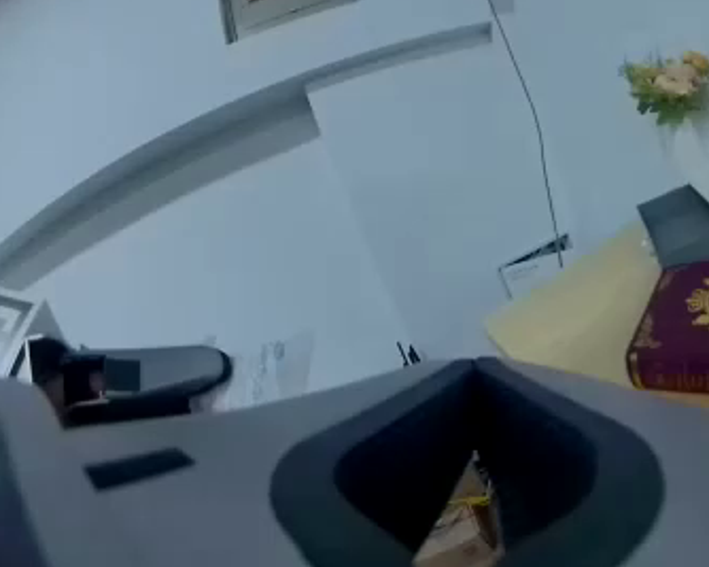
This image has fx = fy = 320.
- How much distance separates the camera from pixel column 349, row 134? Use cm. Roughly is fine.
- 93 cm
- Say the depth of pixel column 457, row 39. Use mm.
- 827 mm
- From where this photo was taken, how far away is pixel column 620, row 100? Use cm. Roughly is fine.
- 52 cm
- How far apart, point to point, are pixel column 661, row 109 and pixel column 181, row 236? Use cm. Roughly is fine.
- 138 cm
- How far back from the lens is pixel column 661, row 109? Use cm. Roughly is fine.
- 35 cm
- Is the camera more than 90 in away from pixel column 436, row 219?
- no
